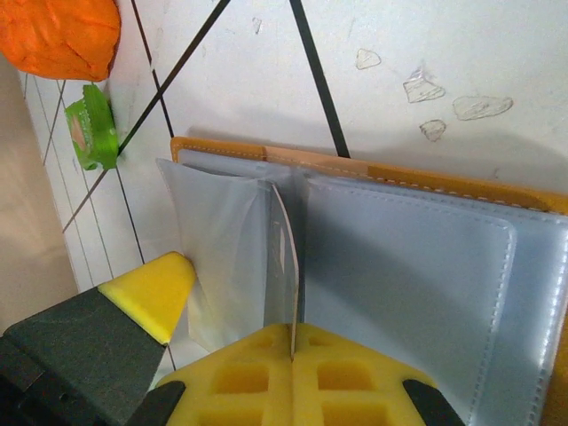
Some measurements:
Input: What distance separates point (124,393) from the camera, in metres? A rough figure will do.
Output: 0.13 m
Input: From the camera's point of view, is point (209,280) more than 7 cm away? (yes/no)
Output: yes
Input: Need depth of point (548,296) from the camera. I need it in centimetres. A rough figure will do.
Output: 7 cm
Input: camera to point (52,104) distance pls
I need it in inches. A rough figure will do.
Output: 15 in
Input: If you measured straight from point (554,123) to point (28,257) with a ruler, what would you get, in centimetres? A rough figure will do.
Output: 64 cm
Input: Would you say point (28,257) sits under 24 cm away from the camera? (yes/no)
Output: no
